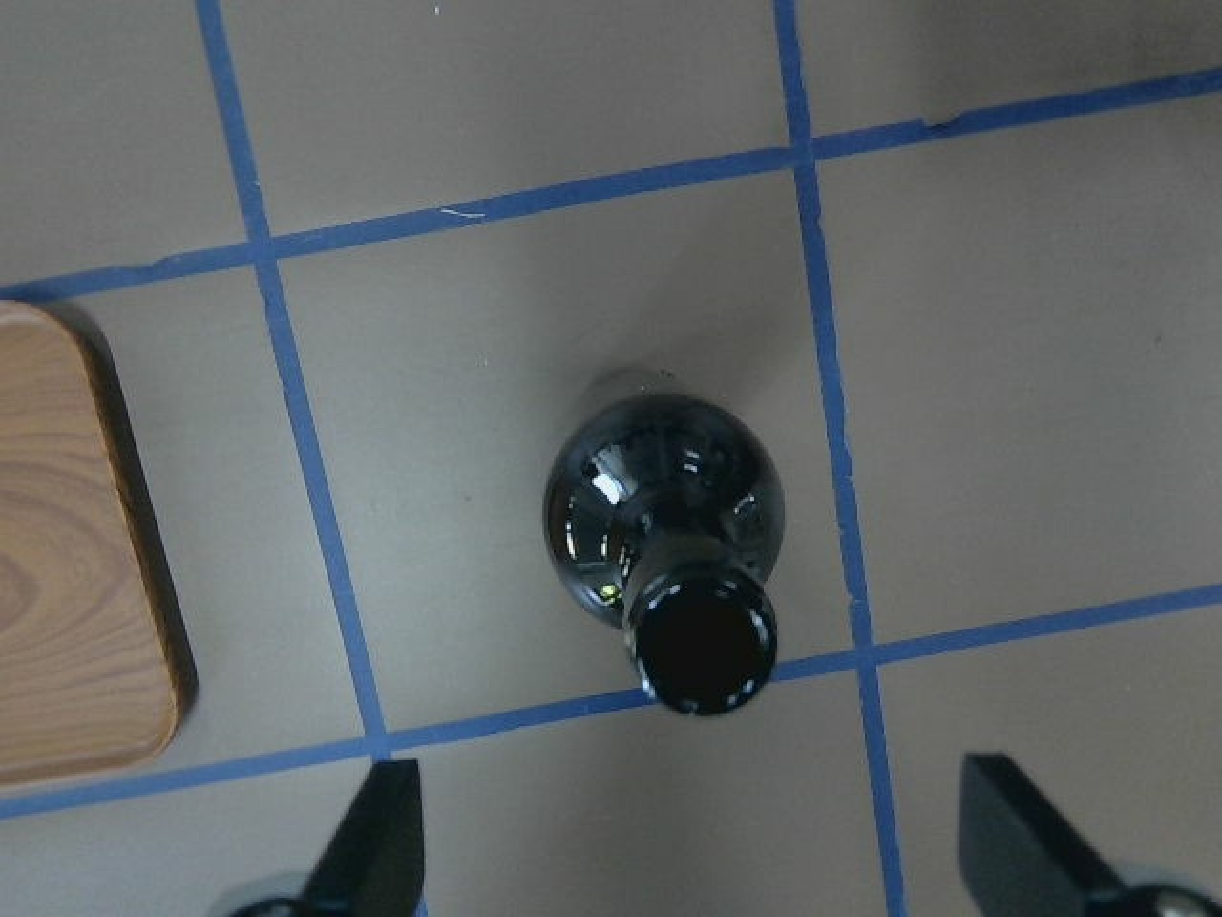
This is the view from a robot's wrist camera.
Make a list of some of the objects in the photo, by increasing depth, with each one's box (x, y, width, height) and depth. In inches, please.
- dark glass bottle: [544, 394, 239, 320], 7.1 in
- brown wooden tray: [0, 302, 189, 481], 16.4 in

